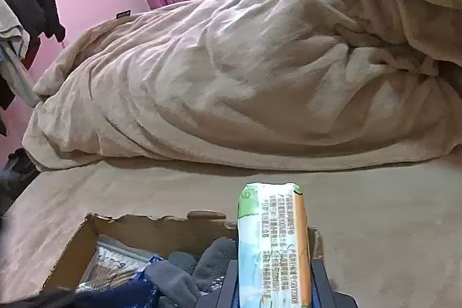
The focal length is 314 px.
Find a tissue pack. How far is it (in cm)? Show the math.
Position in the image: (274, 275)
Edges: (238, 278), (310, 277)
Apparent size = √((310 - 238)² + (278 - 277)²) = 72 px
Actual size ≈ 2.2 cm
Depth = focal length · actual size / apparent size = 314 · 2.2 / 72 = 9.6 cm
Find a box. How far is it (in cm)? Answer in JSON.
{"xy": [76, 255], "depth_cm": 27.7}
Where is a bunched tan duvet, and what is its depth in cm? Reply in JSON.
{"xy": [330, 47], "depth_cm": 32.1}
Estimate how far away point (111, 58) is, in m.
0.529
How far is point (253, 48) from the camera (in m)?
0.328
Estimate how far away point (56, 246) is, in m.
0.392
